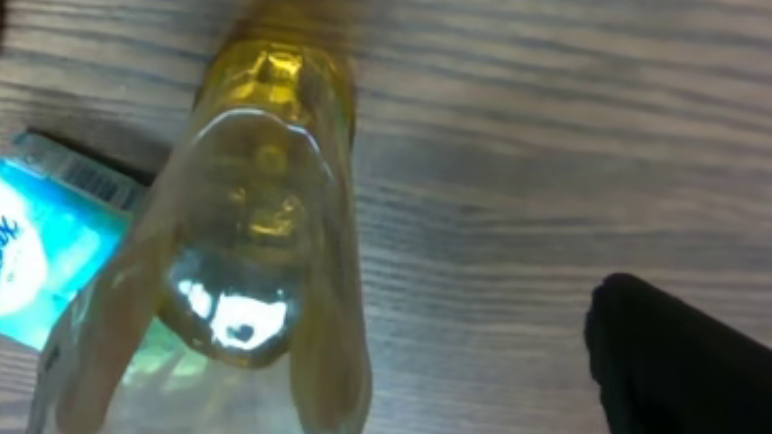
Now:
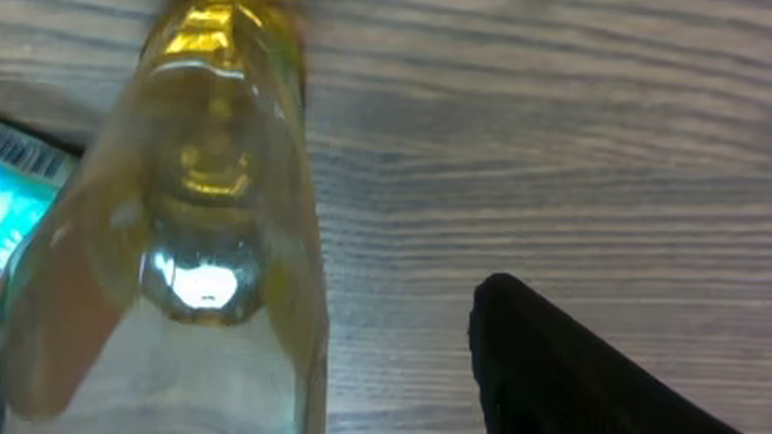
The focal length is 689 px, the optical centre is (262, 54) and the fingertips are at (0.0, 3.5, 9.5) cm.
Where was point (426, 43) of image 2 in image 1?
[510, 98]
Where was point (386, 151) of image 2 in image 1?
[465, 203]
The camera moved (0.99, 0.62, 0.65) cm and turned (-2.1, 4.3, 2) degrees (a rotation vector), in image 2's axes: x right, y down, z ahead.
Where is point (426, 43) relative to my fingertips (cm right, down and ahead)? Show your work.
Match in image 1: (510, 98)
Lens distortion: small
Corrected for the turn = (510, 98) rotated by (2.1, -4.3, -2) degrees = (454, 64)
Disparity in x = 454 − 426 = 28 px
Pixels from centre = 454 − 262 = 192 px
Depth = (focal length × move right − pixels from centre × move ahead) / disparity = (689 × 0.99 − 192 × 0.65) / 28 = (682.11 − 124.8) / 28 = 557.31 / 28 = 19.9 cm
Right of the camera = (x − centre x) × depth / focal length = (426 − 262) × 19.9 / 689 = 4.7 cm
Down from the camera = (y − centre y) × depth / focal length = (43 − 54) × 19.9 / 689 = -0.3 cm
From the fingertips = (right, down, depth) − fingertips = (4.7, -0.3, 19.9) − (0.0, 3.5, 9.5) = (4.7, -3.8, 10.4) cm
Between the fingers? no
